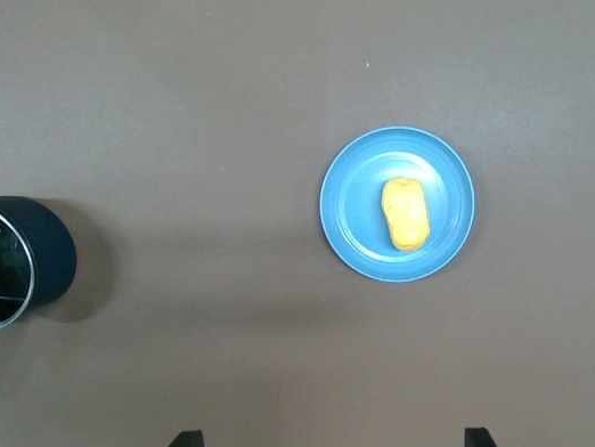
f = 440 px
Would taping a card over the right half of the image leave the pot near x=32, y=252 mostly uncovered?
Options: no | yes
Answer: yes
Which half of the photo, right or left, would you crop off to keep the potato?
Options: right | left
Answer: left
